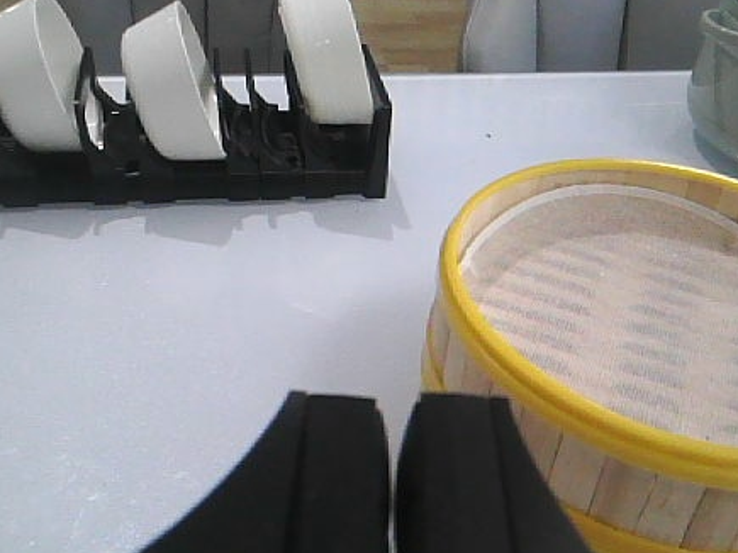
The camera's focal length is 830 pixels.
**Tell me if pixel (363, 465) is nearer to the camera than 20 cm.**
Yes.

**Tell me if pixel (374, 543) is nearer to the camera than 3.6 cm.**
No.

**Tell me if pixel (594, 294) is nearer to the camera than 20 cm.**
No.

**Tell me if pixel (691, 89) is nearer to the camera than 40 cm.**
No.

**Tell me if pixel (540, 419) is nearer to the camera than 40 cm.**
Yes.

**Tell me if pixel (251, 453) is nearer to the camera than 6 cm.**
No.

